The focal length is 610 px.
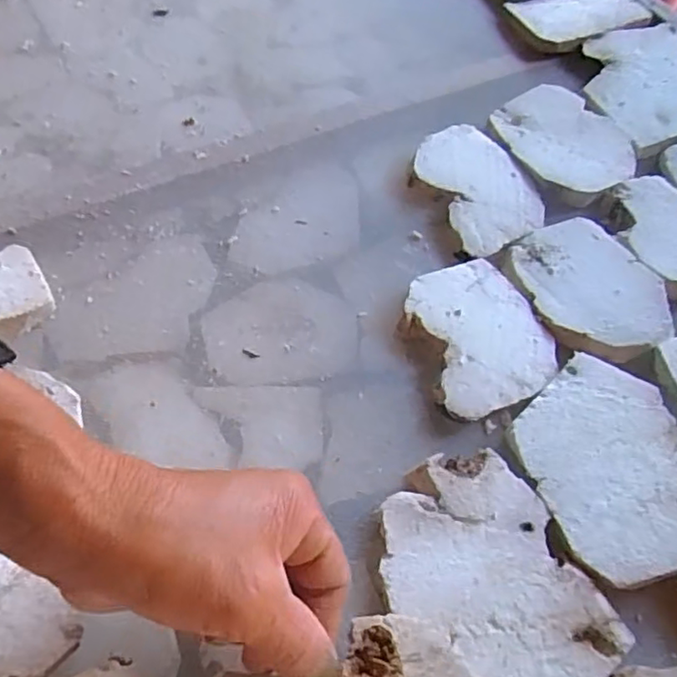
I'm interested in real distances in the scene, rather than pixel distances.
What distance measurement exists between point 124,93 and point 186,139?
13.5 cm

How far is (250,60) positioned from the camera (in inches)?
22.24

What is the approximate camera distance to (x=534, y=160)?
1.419 ft

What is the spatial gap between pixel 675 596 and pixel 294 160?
34.4 centimetres

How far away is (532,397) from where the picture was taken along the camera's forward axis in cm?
33.5

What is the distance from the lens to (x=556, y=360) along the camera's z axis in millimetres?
357

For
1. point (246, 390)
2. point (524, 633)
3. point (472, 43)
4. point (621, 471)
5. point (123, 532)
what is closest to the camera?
point (123, 532)

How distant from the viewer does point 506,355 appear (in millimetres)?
349

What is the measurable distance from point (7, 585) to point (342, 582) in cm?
14.3

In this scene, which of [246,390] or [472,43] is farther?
[472,43]

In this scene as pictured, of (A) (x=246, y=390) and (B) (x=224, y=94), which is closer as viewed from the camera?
(A) (x=246, y=390)

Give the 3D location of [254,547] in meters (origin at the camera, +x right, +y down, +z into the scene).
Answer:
(-0.028, 0.071, 0.208)

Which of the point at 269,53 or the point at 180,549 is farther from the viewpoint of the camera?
the point at 269,53

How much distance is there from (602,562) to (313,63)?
1.533ft

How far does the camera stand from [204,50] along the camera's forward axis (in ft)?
1.876

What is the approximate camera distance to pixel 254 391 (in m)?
0.379

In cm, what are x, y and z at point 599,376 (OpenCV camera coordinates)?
(14.5, 2.1, 33.9)

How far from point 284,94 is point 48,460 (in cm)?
42.0

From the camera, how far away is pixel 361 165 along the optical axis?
439mm

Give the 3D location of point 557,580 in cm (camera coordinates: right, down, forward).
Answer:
(10.0, 11.0, 27.9)

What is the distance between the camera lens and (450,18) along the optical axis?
53.1 cm

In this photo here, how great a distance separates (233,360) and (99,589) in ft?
0.655

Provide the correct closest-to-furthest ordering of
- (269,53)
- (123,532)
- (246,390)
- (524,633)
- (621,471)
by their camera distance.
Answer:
(123,532), (524,633), (621,471), (246,390), (269,53)
